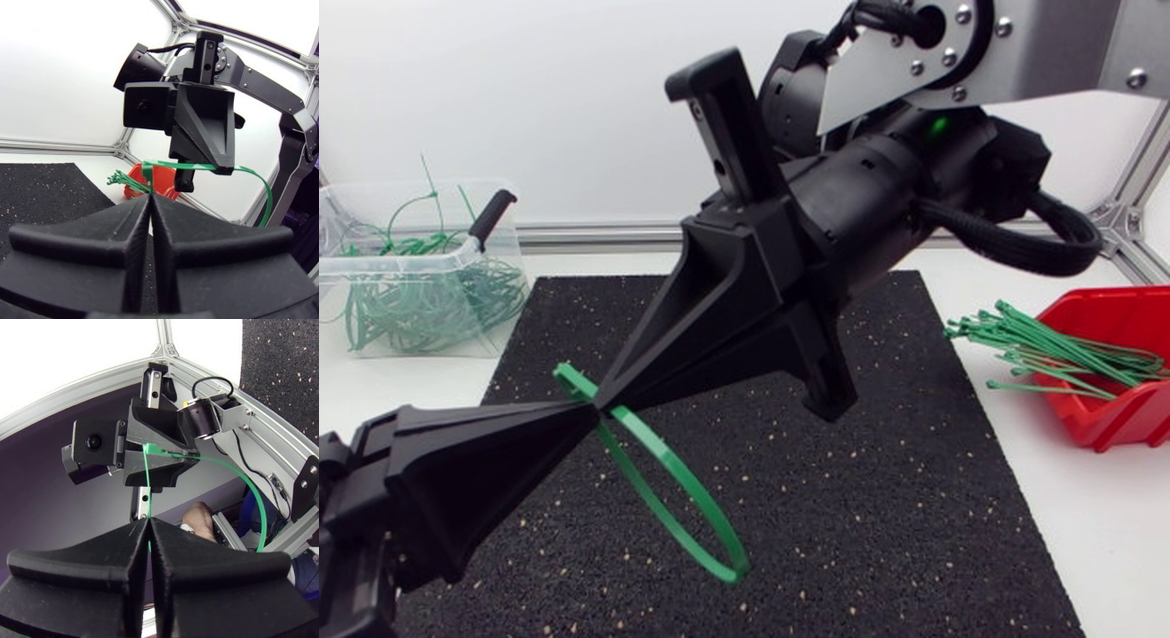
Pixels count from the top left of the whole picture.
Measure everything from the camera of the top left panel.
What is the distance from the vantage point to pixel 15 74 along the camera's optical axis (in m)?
0.452

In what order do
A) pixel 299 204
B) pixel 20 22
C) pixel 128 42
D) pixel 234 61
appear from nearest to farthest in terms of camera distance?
pixel 234 61 < pixel 20 22 < pixel 128 42 < pixel 299 204

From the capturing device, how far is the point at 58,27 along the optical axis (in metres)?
0.470

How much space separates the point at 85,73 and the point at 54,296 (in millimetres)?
764

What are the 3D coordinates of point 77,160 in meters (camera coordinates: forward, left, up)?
(0.757, 0.326, -0.005)

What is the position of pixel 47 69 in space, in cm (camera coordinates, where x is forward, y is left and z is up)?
(53.2, 36.4, 28.8)

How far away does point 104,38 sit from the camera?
24.95 inches

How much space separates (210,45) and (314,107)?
72.4 centimetres

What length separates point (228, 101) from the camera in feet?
0.503

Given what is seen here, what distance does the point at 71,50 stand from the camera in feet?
1.843

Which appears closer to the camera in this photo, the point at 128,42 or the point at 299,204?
the point at 128,42

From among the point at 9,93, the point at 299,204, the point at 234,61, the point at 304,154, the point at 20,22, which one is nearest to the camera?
the point at 234,61

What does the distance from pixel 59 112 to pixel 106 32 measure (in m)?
0.351

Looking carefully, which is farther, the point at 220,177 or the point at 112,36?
the point at 220,177

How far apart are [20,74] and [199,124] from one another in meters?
0.606

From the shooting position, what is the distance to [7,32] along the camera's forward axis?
35.2 cm

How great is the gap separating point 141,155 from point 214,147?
90.7cm

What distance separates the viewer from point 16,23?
357 millimetres

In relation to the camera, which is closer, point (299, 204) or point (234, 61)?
point (234, 61)

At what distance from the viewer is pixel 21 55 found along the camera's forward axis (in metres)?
0.434

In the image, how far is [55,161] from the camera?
654mm

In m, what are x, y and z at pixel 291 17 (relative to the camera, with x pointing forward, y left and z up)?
(0.436, -0.456, 0.458)

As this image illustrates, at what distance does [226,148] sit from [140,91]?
11.0 cm
